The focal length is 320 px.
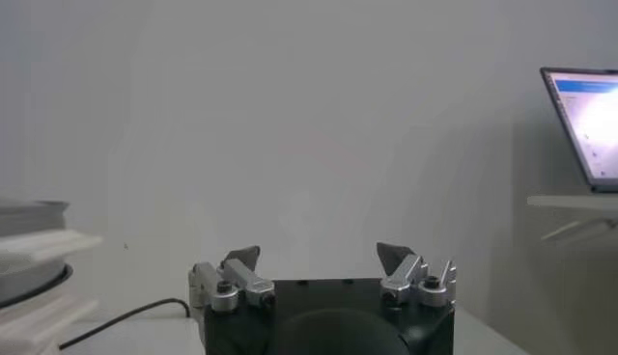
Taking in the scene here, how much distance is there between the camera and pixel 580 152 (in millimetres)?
532

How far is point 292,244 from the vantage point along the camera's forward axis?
1.976 ft

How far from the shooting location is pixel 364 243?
623 mm

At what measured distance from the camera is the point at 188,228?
0.578 m

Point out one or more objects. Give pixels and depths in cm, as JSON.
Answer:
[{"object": "laptop", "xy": [584, 125], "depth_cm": 55.8}]

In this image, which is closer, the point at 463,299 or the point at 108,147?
the point at 108,147

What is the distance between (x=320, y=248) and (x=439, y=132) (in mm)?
331

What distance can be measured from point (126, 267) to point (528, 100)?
85.3 centimetres

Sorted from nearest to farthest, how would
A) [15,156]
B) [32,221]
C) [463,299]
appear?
[32,221] < [15,156] < [463,299]

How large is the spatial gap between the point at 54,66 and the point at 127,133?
15.7 cm

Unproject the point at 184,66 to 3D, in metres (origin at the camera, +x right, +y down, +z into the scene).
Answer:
(-0.225, -0.203, 0.561)

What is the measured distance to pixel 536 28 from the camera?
66.2cm

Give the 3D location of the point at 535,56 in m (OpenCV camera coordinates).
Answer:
(0.467, -0.262, 0.665)

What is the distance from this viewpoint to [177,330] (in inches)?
20.06

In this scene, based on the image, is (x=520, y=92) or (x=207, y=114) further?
(x=520, y=92)

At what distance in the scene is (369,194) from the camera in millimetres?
623

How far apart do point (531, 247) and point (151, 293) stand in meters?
0.763

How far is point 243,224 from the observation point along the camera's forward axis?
58.9 centimetres
